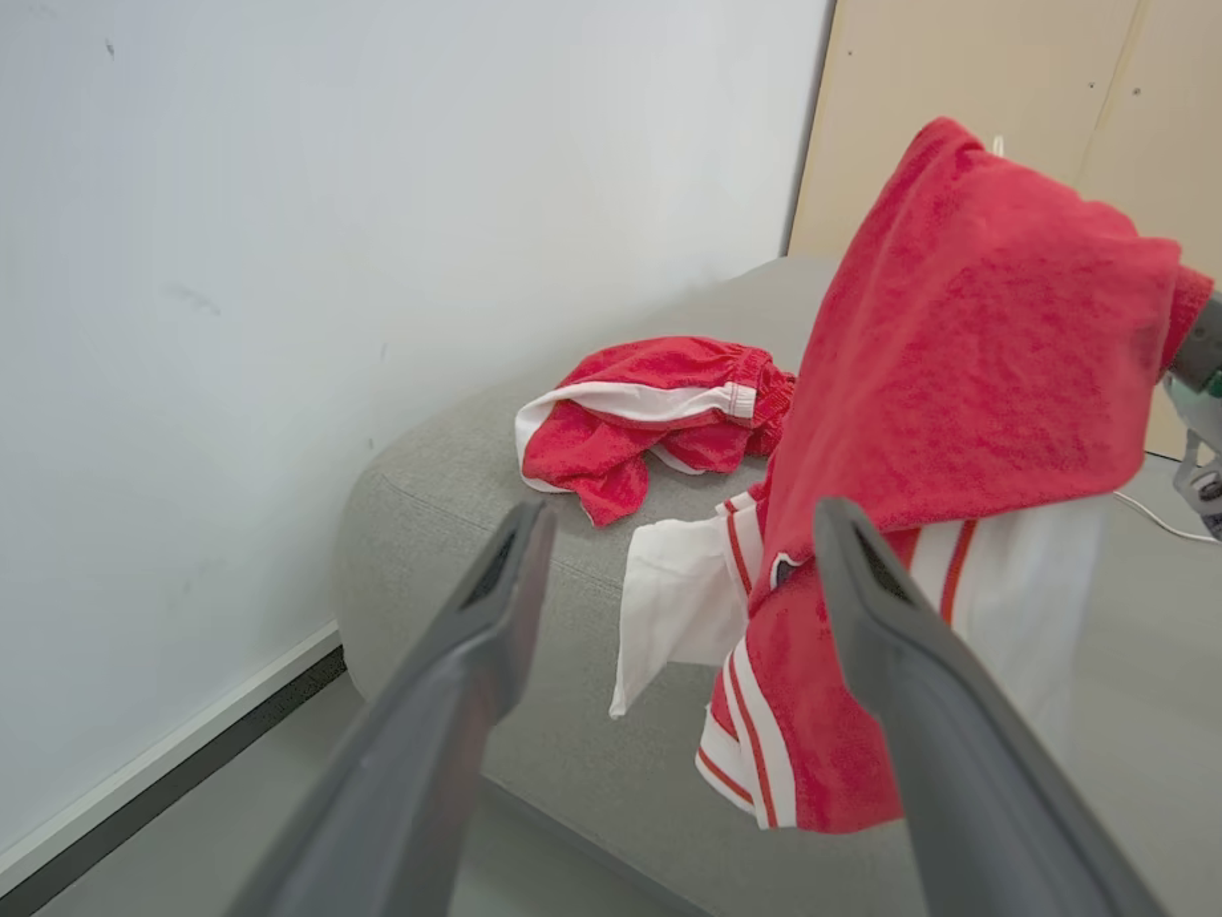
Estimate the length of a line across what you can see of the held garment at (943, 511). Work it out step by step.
True span: about 23.2 cm
Opposite edges: (735, 806), (1139, 235)
Apparent span = sqrt((1139 - 735)^2 + (806 - 235)^2) = 699 px
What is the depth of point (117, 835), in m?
0.535
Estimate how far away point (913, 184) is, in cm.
20.5
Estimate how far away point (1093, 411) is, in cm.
16.5
